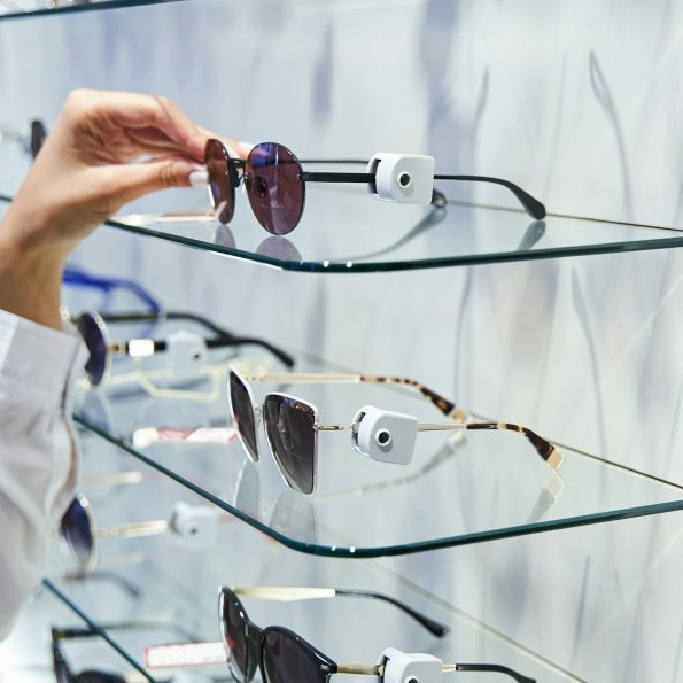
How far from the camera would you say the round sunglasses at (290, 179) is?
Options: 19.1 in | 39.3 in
39.3 in
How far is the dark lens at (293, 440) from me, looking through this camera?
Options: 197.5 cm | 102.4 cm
102.4 cm
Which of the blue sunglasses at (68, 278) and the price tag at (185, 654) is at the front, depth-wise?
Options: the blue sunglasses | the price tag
the price tag
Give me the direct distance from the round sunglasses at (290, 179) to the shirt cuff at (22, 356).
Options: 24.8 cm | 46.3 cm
24.8 cm
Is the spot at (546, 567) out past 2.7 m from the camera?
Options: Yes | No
No
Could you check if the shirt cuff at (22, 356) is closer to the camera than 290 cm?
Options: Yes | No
Yes
